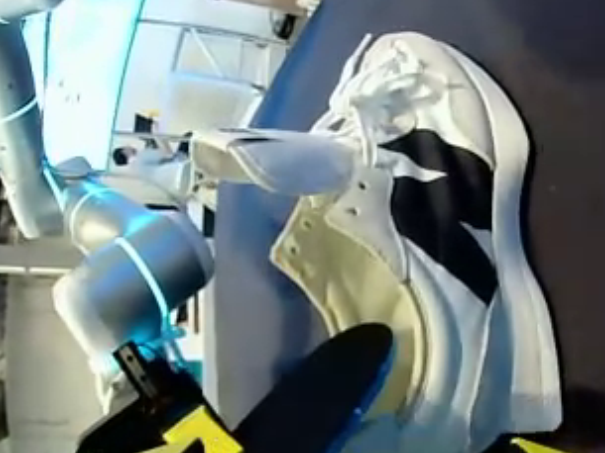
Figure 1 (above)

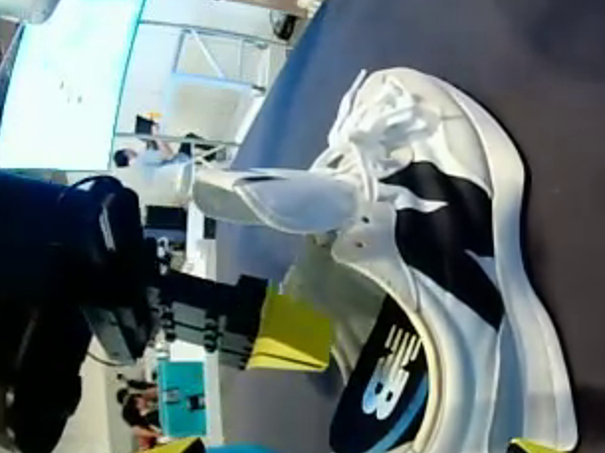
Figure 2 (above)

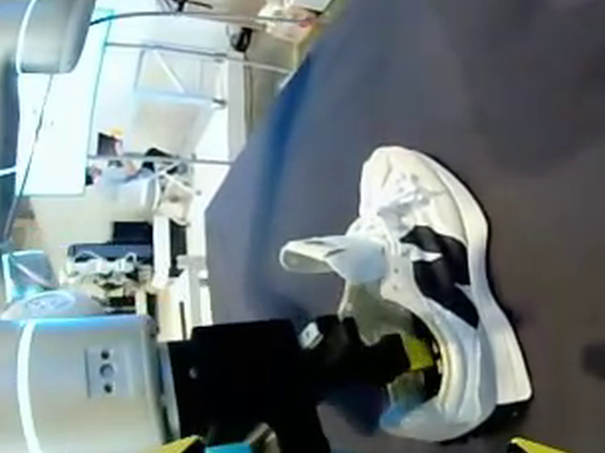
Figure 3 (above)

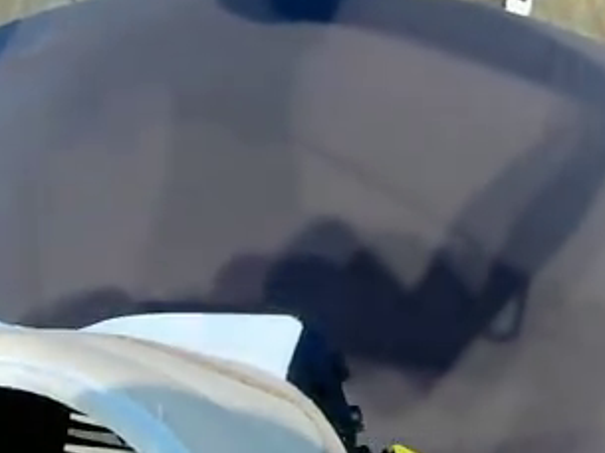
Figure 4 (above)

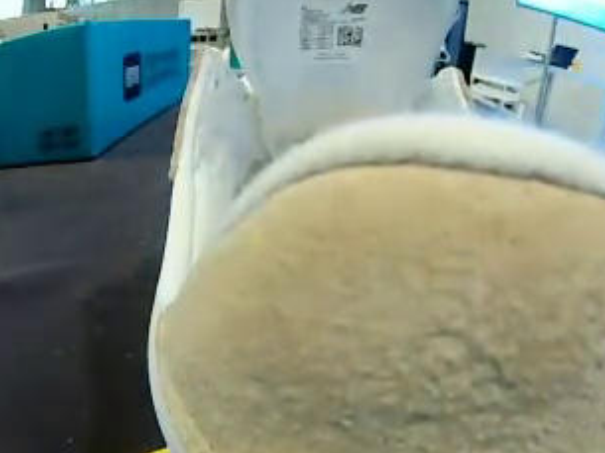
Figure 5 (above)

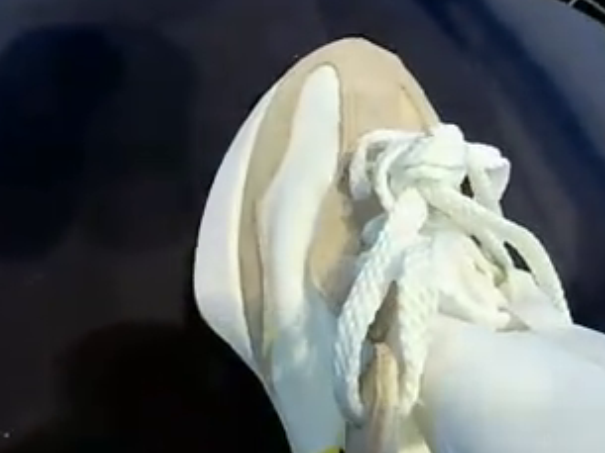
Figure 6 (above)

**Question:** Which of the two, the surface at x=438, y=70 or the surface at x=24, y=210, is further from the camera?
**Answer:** the surface at x=438, y=70

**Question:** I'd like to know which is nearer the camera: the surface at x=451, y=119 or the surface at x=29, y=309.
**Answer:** the surface at x=29, y=309

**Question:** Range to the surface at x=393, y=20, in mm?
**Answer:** 310 millimeters

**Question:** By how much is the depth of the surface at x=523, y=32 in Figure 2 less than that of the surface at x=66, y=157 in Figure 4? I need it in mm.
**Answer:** 165 millimeters

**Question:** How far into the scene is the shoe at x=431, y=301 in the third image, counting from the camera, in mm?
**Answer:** 297 millimeters

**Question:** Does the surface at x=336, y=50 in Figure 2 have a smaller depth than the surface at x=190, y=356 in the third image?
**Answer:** no

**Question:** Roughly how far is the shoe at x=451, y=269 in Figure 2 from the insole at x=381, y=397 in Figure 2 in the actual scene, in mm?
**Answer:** 65 millimeters

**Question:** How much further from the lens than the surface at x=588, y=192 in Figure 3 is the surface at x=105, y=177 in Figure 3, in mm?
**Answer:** 3497 millimeters

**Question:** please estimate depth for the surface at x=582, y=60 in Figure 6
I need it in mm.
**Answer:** 394 millimeters

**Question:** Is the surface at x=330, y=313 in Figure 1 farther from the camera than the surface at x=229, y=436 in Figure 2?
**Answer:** no

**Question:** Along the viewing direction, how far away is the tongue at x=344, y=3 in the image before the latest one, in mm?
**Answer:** 105 millimeters

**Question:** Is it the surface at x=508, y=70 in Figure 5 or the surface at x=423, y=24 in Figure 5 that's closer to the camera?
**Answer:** the surface at x=423, y=24 in Figure 5

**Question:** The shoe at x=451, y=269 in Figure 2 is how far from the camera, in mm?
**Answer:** 175 millimeters

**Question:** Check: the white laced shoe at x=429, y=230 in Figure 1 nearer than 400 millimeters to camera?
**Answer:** yes

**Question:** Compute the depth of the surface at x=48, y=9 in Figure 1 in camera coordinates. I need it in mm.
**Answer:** 438 millimeters

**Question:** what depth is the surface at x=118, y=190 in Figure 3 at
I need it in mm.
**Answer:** 3814 millimeters

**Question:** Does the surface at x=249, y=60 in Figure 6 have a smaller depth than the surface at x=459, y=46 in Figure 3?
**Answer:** yes

